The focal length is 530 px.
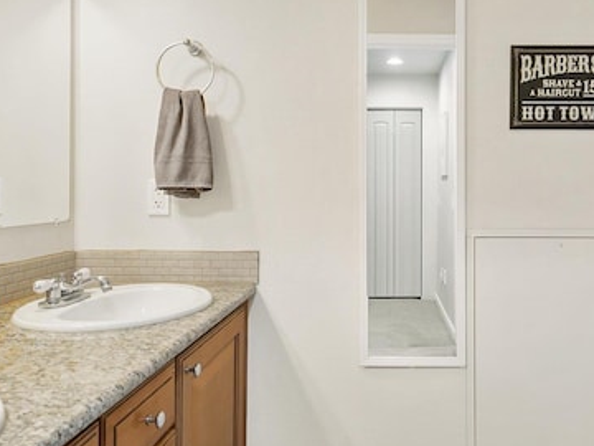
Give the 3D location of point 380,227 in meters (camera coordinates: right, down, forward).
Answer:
(0.30, 0.01, 1.84)

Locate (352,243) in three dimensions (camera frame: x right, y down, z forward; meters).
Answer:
(0.20, 0.07, 1.85)

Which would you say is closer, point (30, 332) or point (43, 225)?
point (30, 332)

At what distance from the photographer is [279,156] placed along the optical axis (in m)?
1.88

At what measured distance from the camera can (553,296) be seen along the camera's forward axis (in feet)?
5.69

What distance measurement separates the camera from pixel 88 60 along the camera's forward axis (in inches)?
77.5

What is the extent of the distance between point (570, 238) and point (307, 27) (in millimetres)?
1164

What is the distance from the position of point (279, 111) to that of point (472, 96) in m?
0.67

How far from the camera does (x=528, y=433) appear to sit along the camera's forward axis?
1760 mm

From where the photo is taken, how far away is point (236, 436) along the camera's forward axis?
5.91ft

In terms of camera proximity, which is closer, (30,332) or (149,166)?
(30,332)

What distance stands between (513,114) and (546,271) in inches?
21.7

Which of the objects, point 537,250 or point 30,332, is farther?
point 537,250

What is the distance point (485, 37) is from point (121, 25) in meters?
1.27

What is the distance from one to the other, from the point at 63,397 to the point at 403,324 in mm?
1185

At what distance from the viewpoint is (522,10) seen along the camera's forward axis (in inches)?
67.0

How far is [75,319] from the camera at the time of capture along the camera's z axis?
61.0 inches

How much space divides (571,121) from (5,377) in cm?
169

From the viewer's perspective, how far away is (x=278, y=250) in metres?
1.90

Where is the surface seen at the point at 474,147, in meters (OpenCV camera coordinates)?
(0.61, -0.26, 1.75)

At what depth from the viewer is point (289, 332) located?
190cm
